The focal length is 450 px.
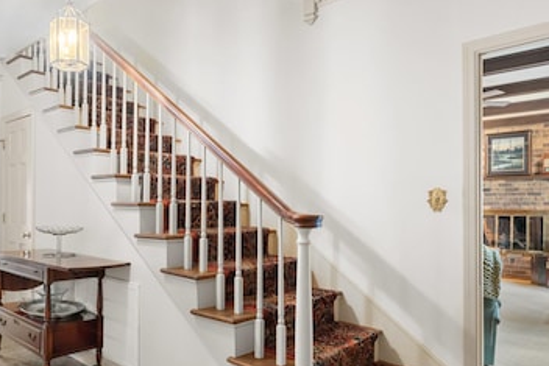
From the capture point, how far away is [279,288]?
2307mm

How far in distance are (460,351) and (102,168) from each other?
2632 mm

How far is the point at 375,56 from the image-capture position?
3.14 m

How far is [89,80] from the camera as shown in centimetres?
461

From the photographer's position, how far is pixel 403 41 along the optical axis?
3.05m

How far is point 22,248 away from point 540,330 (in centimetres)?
527

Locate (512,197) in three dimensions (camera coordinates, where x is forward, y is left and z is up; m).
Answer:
(8.17, -3.79, -0.26)

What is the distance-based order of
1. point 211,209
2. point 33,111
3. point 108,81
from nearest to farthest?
point 211,209
point 33,111
point 108,81

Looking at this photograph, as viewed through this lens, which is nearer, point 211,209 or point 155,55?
point 211,209

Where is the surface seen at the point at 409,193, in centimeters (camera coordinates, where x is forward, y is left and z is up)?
(299, -81, -8)

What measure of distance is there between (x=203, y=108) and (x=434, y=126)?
2.03 meters

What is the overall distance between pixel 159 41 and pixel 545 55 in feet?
11.4

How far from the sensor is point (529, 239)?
26.0 feet

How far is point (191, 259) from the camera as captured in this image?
2757 mm

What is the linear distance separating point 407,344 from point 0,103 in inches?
185

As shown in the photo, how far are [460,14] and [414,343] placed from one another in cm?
197

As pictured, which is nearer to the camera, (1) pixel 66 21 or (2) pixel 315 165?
(1) pixel 66 21

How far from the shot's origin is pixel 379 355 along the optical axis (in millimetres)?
3059

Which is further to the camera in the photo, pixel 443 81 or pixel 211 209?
pixel 211 209

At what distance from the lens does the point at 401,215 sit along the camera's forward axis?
3006 mm

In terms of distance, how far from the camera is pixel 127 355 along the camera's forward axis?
10.0ft

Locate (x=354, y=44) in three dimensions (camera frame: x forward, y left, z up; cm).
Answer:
(322, -51, 92)

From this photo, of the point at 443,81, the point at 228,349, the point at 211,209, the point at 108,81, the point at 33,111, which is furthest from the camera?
the point at 108,81
